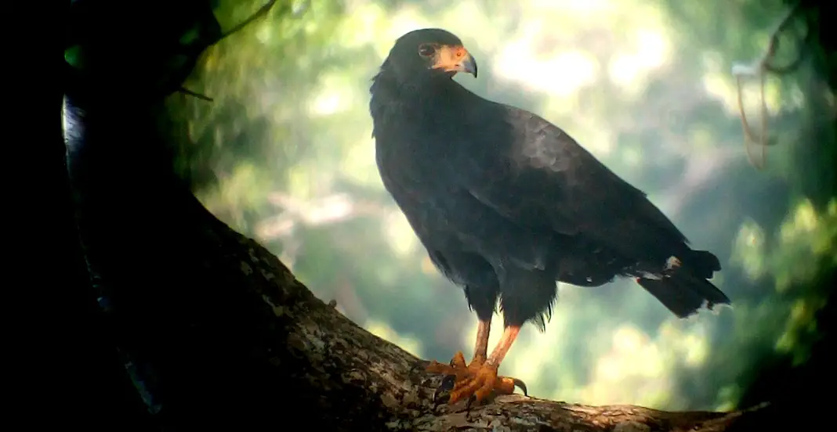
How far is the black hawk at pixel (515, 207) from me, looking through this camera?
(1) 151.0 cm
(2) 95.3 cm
2
